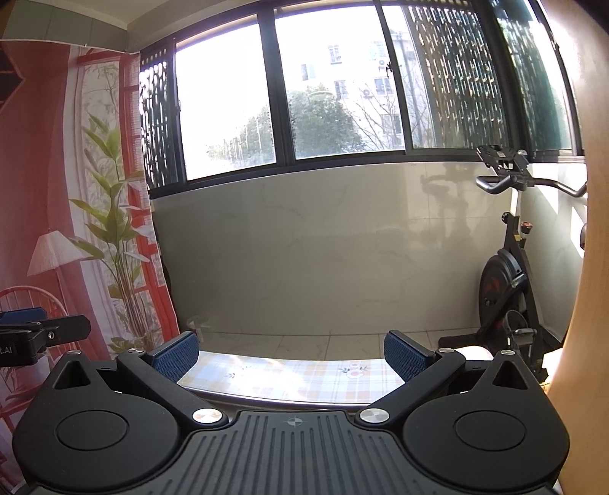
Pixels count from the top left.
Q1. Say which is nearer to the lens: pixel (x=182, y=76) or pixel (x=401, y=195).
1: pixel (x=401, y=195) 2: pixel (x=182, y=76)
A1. 1

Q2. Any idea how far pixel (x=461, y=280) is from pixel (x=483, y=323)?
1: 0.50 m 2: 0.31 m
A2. 2

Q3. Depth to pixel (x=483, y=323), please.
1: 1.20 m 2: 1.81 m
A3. 1

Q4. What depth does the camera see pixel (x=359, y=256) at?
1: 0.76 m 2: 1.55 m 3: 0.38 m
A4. 2

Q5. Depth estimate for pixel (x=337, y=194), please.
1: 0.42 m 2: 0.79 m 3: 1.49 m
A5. 3

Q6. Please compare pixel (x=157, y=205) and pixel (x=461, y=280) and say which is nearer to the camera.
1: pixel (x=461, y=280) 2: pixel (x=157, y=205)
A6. 1

